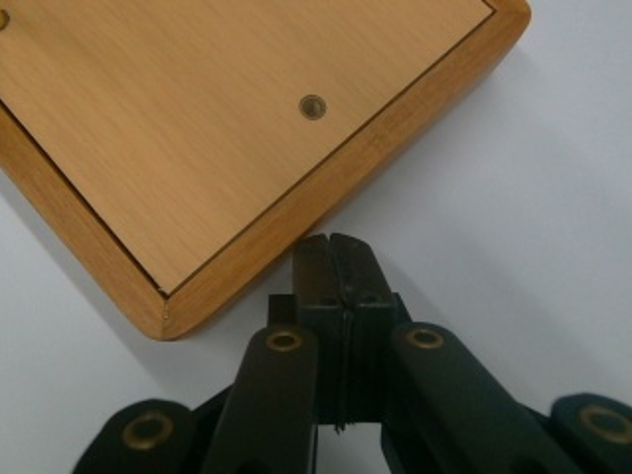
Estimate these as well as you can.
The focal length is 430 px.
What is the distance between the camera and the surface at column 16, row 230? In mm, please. 112mm
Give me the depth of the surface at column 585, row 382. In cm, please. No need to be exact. 12cm
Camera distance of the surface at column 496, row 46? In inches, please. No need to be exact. 5in
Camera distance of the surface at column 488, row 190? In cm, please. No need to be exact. 13cm
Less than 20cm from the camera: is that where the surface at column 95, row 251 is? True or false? true
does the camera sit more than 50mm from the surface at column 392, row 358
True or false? true
